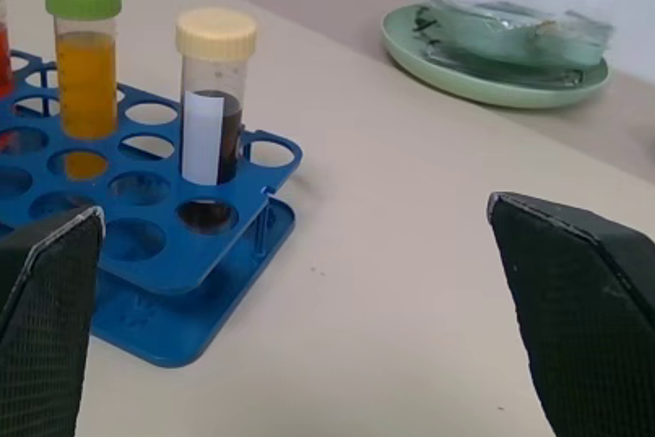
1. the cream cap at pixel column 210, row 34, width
3.4 centimetres
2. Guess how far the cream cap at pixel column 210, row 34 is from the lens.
26.3 centimetres
